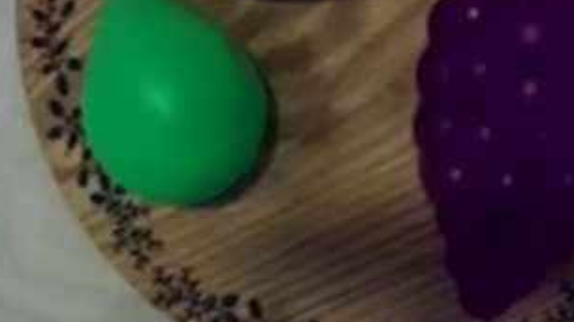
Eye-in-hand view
Between the grapes seen at (526, 112) and the surface at (398, 221), how far is it? Reply in plain English.

My estimate is 8 centimetres.

What distance separates the grapes seen at (526, 112) from the camera? Reply in plain English.

20 centimetres or so.

Check: the surface at (398, 221) nearer than 62 centimetres to camera?

Yes.

checking depth order, the surface at (537, 232) or the surface at (181, 189) nearer the camera? Reply in plain English.

The surface at (537, 232) is in front.

Can you tell how far the surface at (134, 10) is from the camera? Reply in plain English.

Close to 25 centimetres.

In this picture, how far from the camera is the surface at (318, 211)? Reply in plain English.

It's about 28 centimetres away.

How far back from the lens is the surface at (279, 0)? Reply in plain English.

28 centimetres.

